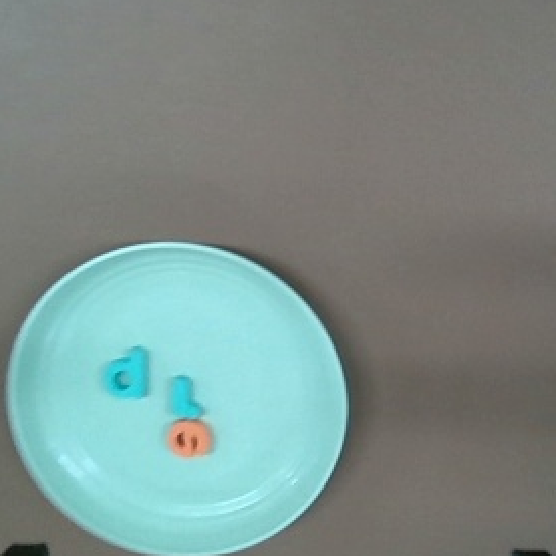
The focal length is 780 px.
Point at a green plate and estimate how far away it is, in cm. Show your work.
Location: (220, 321)
Opposite edges: (7, 399), (347, 399)
Span in the image = 347 - 7 = 340 px
Physical span ≈ 20.1 cm
Depth = focal length * physical span / span in the image = 780 * 20.1 / 340 = 46.1 cm
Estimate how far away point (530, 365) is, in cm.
47.9
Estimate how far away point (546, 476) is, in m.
0.50
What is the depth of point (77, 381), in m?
0.47
